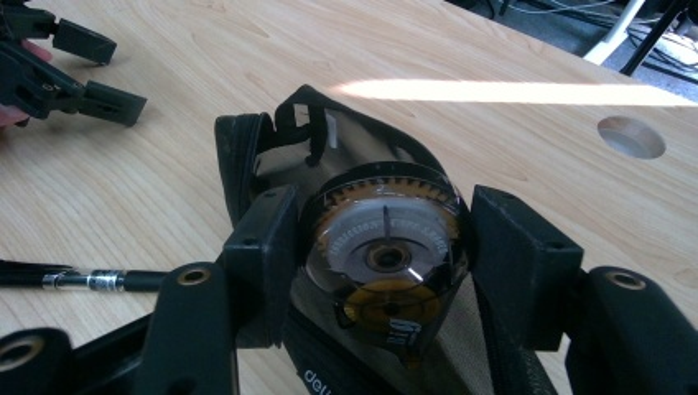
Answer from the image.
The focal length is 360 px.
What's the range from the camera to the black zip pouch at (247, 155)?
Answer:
roughly 172 millimetres
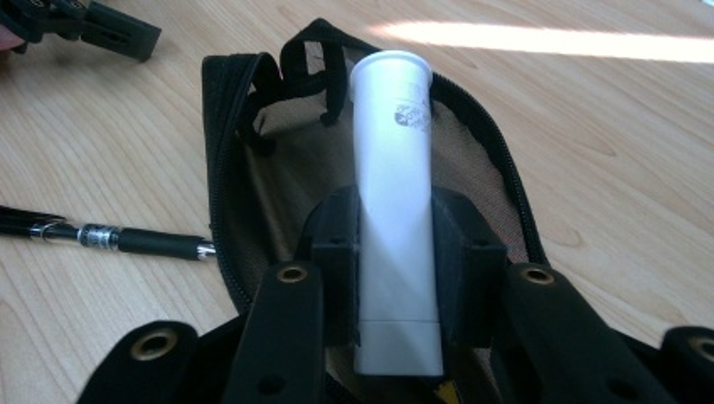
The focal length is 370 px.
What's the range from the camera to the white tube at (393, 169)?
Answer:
roughly 102 millimetres
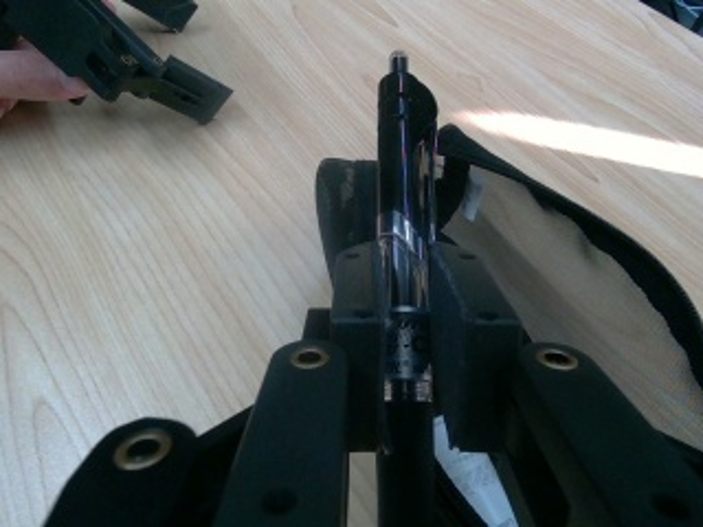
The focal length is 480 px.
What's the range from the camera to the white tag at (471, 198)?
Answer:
roughly 201 millimetres
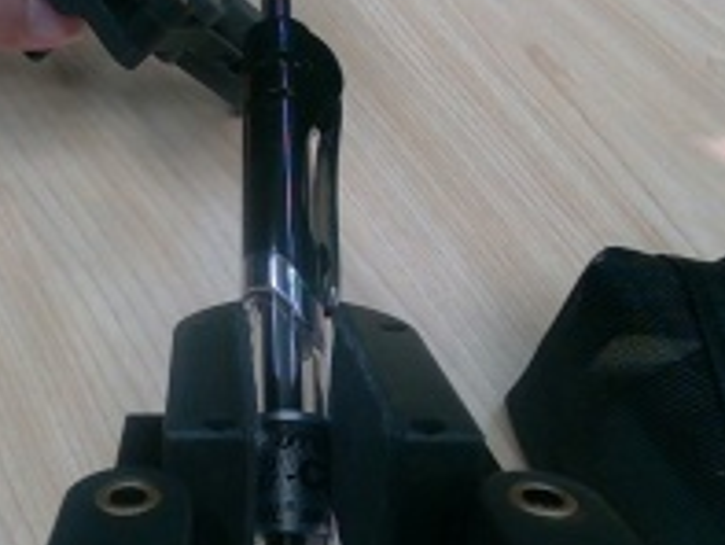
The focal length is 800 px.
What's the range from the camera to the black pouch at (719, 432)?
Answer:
roughly 130 millimetres
